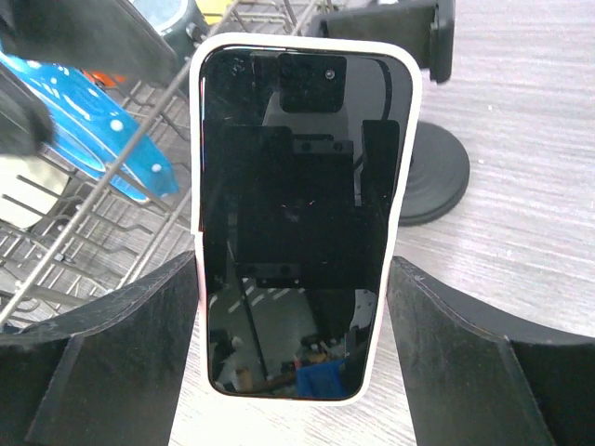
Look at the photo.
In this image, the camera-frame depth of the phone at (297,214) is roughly 14 centimetres.
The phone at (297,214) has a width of 8 centimetres.
